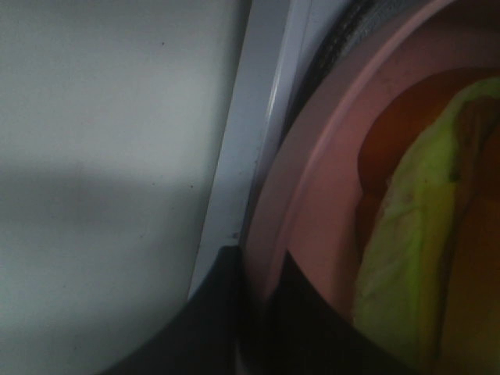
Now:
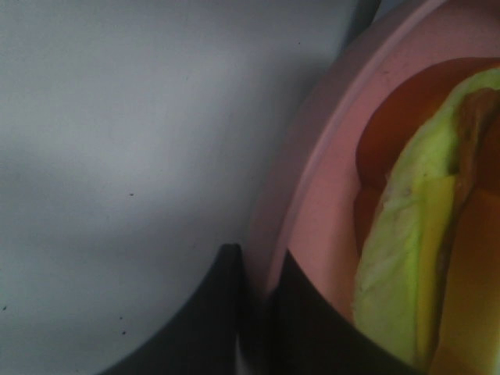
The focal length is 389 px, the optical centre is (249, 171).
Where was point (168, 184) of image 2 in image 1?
[15, 296]
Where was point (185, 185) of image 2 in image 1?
[44, 289]
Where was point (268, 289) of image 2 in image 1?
on the gripper
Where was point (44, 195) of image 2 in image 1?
out of view
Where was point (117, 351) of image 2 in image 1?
out of view
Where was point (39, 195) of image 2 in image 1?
out of view
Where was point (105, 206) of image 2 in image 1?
out of view
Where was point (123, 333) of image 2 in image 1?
out of view
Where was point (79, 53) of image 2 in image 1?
out of view
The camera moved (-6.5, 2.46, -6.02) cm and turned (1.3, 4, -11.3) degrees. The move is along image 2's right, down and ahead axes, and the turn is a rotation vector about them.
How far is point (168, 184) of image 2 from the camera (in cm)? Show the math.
In image 1: (15, 296)
Lens distortion: small
Without the rotation = (15, 296) rotated by (-1.3, -4, 11.3) degrees = (-48, 258)
Disparity in x = -48 − 168 = -216 px
Pixels from centre = -48 − 249 = -297 px
Depth = (focal length × move right − pixels from centre × move ahead) / disparity = (389 × (-6.5) − (-297) × (-6.02)) / (-216) = (-2528.5 − 1787.94) / (-216) = -4316.44 / (-216) = 20.0 cm
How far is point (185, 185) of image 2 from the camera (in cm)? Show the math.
In image 1: (44, 289)
Lens distortion: small
Without the rotation = (44, 289) rotated by (-1.3, -4, 11.3) degrees = (-15, 256)
Disparity in x = -15 − 185 = -200 px
Pixels from centre = -15 − 249 = -264 px
Depth = (focal length × move right − pixels from centre × move ahead) / disparity = (389 × (-6.5) − (-264) × (-6.02)) / (-200) = (-2528.5 − 1589.28) / (-200) = -4117.78 / (-200) = 20.6 cm
